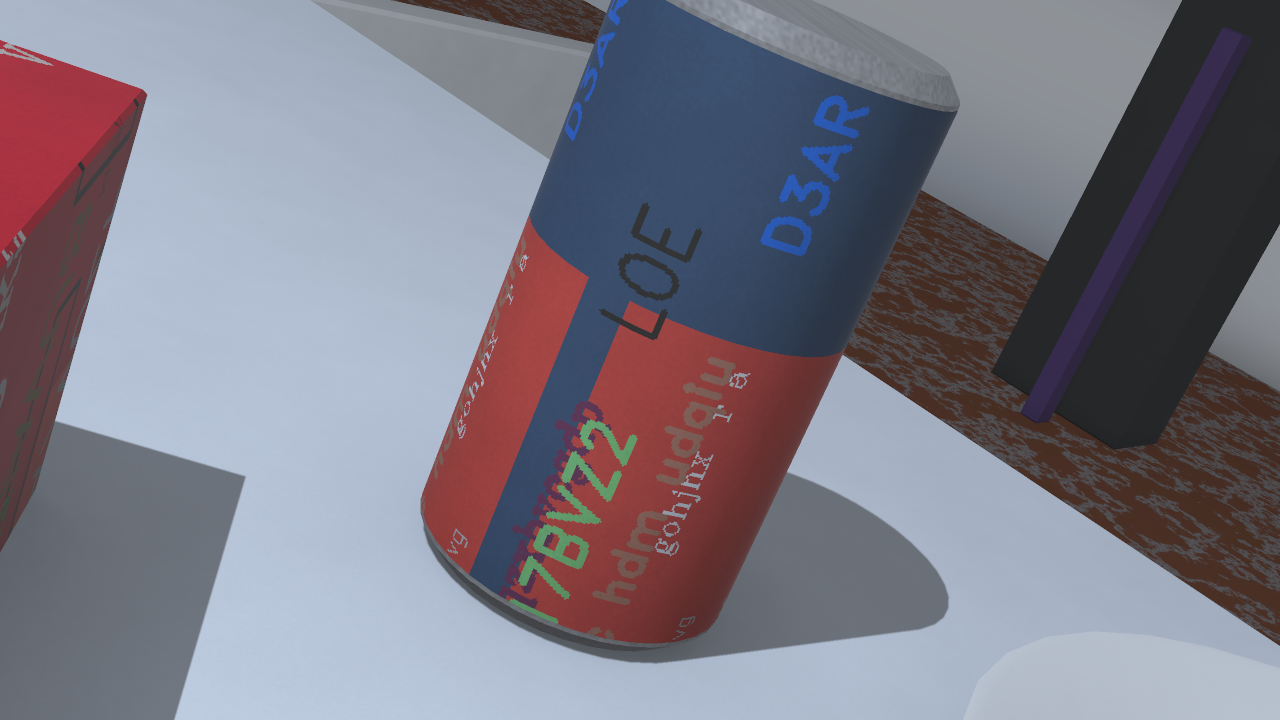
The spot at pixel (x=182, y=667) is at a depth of 9.4 inches.
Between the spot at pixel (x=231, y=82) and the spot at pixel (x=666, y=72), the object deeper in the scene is the spot at pixel (x=231, y=82).
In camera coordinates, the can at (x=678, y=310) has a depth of 10.3 inches.
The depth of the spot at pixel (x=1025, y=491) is 18.6 inches.
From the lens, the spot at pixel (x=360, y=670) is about 10.1 inches away.
